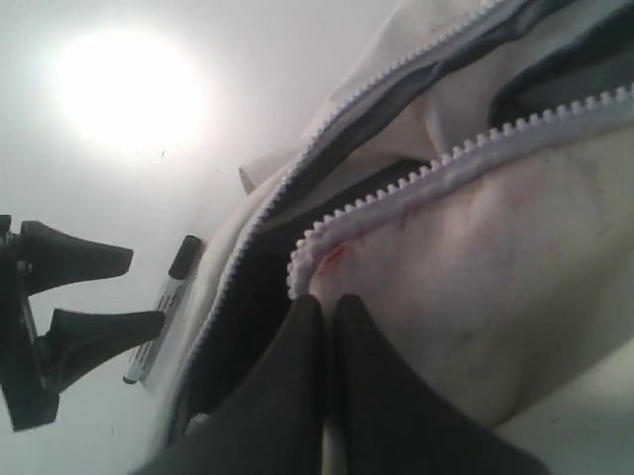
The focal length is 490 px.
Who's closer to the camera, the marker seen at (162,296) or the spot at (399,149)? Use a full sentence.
When the marker seen at (162,296) and the spot at (399,149) are compared by distance to the camera, the closer is the spot at (399,149).

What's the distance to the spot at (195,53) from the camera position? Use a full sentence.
The spot at (195,53) lies at roughly 41 cm from the camera.

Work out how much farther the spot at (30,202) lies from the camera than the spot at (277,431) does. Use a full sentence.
The depth of the spot at (30,202) exceeds that of the spot at (277,431) by 50 cm.

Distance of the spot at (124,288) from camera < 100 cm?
yes

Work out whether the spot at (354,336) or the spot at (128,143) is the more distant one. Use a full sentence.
Of the spot at (354,336) and the spot at (128,143), the more distant from the viewpoint is the spot at (128,143).

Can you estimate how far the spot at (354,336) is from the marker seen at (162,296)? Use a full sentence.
The marker seen at (162,296) and the spot at (354,336) sit about 33 cm from each other.

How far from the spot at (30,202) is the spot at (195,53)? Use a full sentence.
Measured in 3D, the distance from the spot at (195,53) to the spot at (30,202) is 30 cm.

